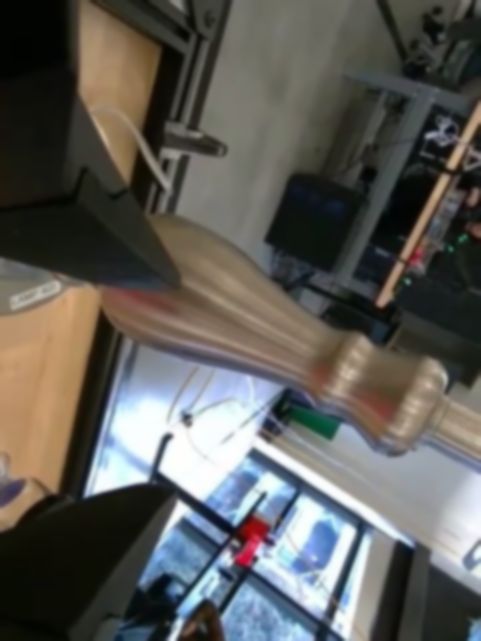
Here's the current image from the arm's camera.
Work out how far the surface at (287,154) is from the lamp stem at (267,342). ~2.5 metres.
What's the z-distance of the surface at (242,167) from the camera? ~2.2 metres.
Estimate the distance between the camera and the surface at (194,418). ~3.2 metres.
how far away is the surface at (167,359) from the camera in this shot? ~2.4 metres.
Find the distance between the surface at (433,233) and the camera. ~2.6 metres.
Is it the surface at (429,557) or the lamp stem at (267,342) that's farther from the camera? The surface at (429,557).
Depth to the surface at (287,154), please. ~2.5 metres.
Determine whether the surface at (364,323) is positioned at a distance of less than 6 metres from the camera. Yes.
